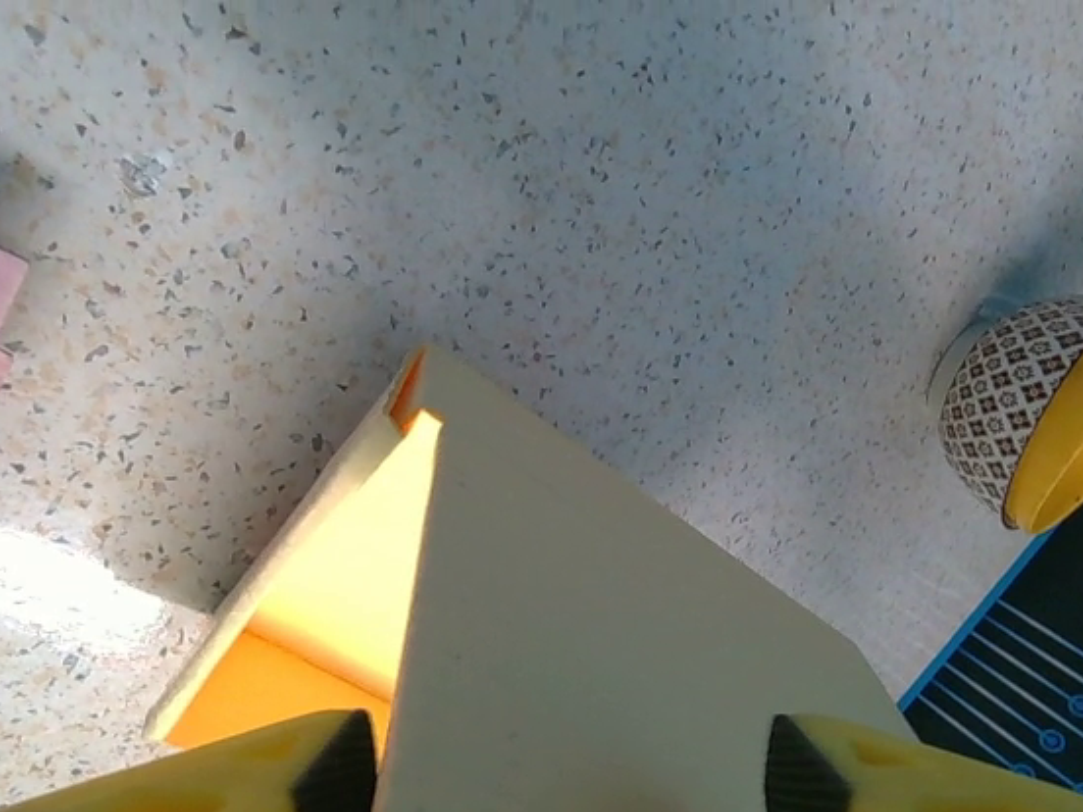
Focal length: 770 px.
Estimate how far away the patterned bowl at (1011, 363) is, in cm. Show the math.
Real span ~ 9.3 cm
Edges: (973, 491), (1072, 297)
Apparent span = sqrt((1072 - 973)**2 + (491 - 297)**2) = 218 px
Distance = focal length * real span / apparent span = 770 * 9.3 / 218 = 32.8 cm
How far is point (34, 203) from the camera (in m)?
0.137
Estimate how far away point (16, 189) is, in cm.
13.4
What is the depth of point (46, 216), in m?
0.139
